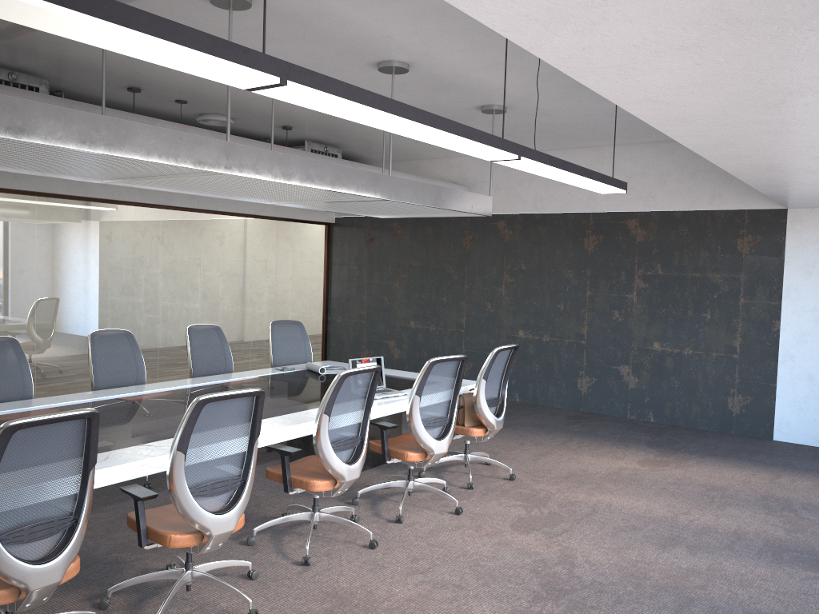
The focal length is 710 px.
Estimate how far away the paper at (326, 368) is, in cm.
680.5
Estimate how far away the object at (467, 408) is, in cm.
602.4
